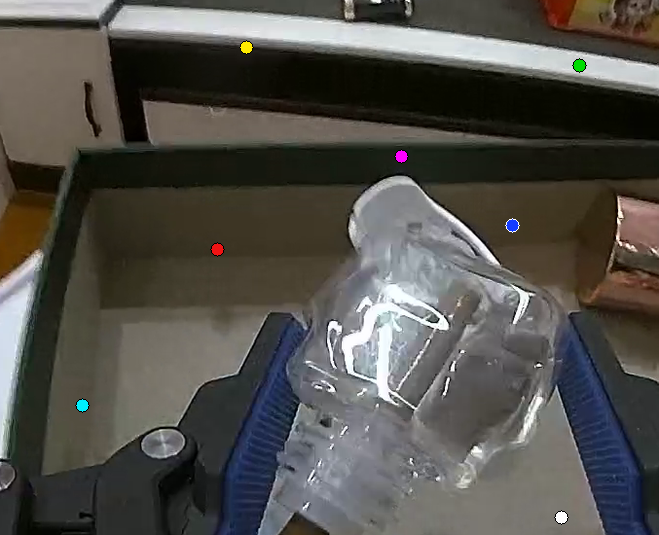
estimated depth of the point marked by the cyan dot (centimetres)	16.7
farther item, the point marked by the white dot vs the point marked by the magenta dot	point marked by the magenta dot
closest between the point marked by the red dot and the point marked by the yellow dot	point marked by the red dot
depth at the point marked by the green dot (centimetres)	90.8
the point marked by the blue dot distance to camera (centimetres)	21.9
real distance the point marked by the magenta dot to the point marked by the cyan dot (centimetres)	13.0
